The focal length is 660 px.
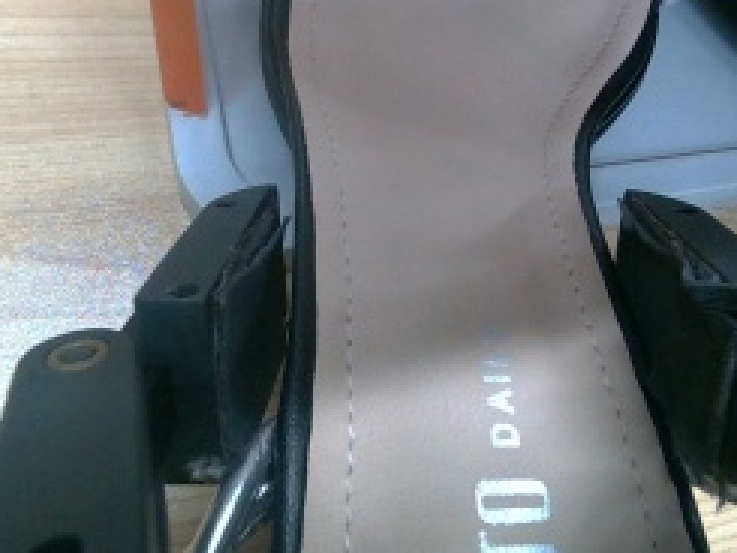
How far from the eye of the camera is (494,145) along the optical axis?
0.110m

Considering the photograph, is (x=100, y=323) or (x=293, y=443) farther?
(x=100, y=323)

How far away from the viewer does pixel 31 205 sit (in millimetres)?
122

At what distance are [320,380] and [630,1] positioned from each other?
108 mm

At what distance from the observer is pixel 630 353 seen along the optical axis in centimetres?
7.9

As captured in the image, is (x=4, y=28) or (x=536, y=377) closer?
(x=536, y=377)

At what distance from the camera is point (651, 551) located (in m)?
0.073

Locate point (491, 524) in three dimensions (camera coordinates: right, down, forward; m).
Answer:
(0.014, 0.028, 0.073)

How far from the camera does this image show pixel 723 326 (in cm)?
6.9

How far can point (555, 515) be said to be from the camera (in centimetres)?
7.5

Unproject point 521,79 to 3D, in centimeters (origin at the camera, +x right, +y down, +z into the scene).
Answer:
(2.9, -3.7, 12.0)

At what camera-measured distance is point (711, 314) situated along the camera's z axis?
2.82 inches

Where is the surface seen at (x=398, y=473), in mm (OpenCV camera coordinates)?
(4, 22, 75)

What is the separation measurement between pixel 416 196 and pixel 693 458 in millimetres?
52

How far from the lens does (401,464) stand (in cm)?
7.5

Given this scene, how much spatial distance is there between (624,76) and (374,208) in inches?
2.18

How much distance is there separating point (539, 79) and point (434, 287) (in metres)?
0.054

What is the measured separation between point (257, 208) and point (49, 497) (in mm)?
47

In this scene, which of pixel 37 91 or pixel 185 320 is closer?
pixel 185 320

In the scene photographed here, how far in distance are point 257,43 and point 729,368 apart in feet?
0.342

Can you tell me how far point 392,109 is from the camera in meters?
0.111
